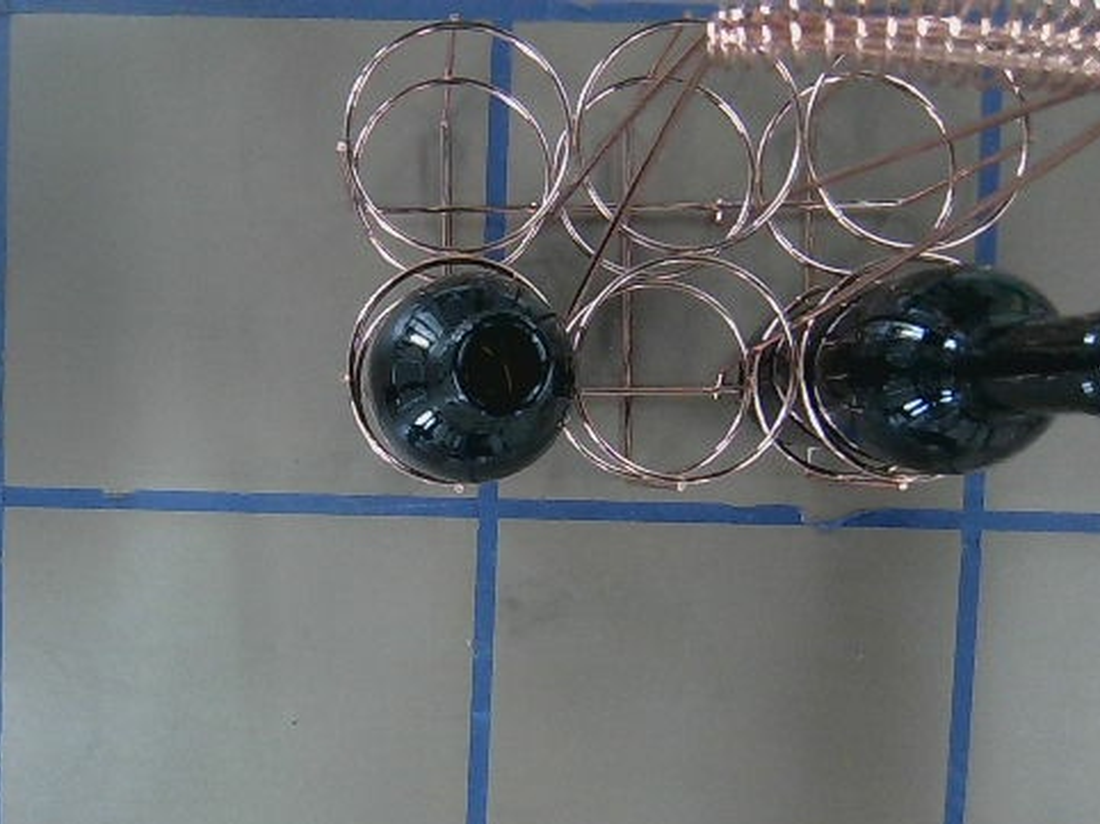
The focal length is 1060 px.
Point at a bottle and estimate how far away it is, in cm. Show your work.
Position in the image: (950, 364)
Endpoints: (961, 265), (961, 473)
Apparent size = 473 - 265 = 208 px
Actual size ≈ 6.9 cm
Depth = focal length × actual size / apparent size = 1060 × 6.9 / 208 = 35.2 cm
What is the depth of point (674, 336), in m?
0.509
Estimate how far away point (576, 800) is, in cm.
52.5
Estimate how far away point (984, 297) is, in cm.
34.0
